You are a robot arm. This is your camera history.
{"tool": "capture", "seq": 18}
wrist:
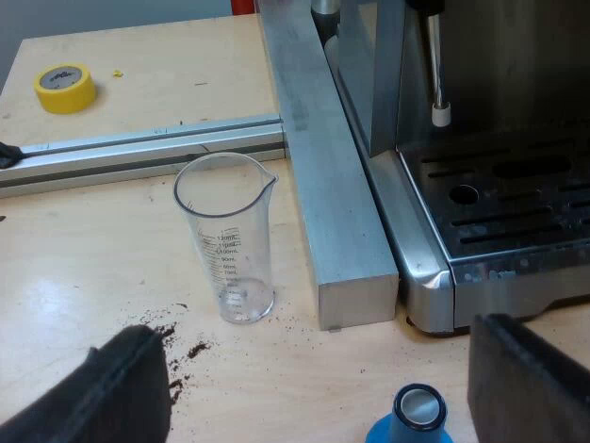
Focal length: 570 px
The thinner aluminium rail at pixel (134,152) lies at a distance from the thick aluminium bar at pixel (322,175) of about 180mm.
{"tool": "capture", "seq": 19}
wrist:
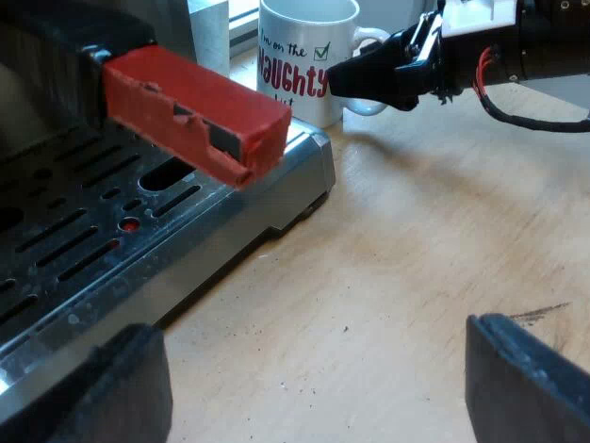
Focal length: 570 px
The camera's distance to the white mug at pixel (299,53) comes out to 459mm.
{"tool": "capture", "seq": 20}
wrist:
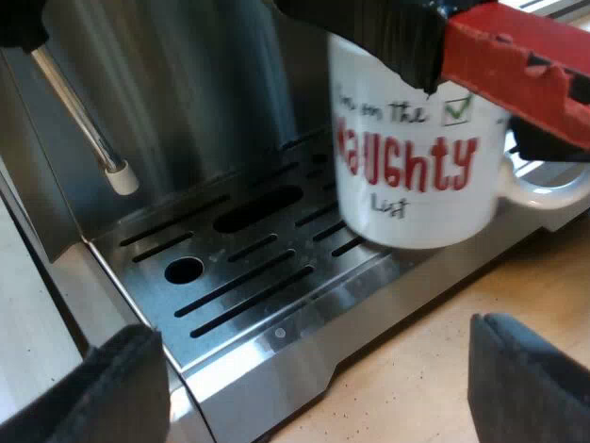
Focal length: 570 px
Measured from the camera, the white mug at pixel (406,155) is 236mm away.
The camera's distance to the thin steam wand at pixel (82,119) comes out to 271mm.
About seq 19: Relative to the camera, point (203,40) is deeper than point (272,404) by 199mm.
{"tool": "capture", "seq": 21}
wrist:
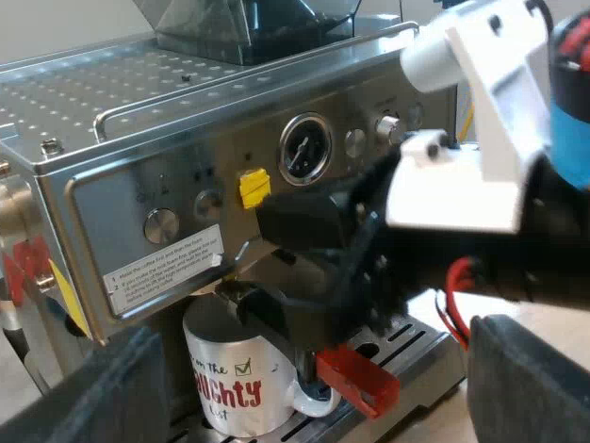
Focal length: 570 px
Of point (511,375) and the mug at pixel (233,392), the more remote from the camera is the mug at pixel (233,392).
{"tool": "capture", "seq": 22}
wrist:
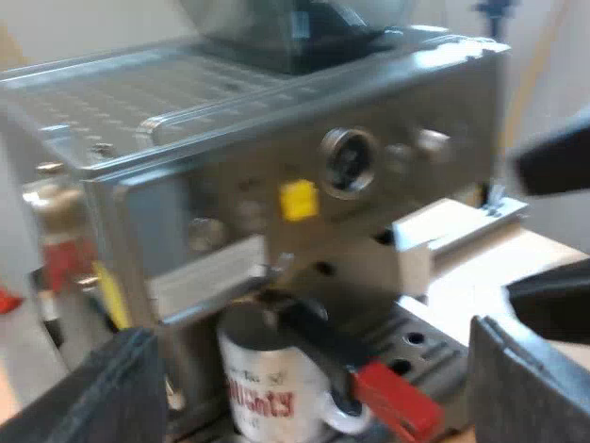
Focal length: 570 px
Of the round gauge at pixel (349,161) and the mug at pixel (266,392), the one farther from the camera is the mug.
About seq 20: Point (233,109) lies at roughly 330mm from the camera.
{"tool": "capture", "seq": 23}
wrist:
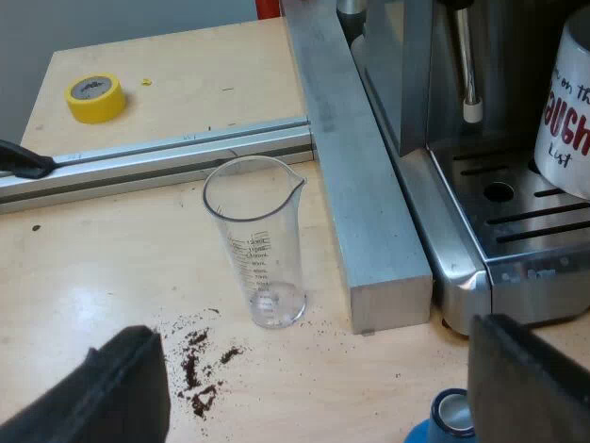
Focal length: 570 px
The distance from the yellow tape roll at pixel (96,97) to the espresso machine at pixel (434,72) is 361mm.
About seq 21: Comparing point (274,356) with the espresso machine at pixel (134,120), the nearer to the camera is the espresso machine at pixel (134,120).
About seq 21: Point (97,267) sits 285mm from the camera.
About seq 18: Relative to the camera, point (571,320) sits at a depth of 379mm.
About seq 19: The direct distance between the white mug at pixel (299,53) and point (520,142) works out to 219mm.
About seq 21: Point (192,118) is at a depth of 297mm.
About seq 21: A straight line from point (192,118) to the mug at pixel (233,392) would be 224mm long.
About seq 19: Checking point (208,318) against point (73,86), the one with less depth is point (73,86).
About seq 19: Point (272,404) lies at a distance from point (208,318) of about 68mm.
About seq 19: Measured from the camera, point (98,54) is 145mm away.
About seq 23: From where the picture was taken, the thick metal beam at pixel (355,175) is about 414mm away.
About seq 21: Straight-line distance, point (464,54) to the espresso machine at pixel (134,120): 161mm.
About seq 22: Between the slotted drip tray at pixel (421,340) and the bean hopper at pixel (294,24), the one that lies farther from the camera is the slotted drip tray.
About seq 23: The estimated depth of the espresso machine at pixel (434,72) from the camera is 377mm.
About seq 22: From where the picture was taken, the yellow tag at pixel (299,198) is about 332mm away.
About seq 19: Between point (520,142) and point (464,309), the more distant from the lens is point (520,142).
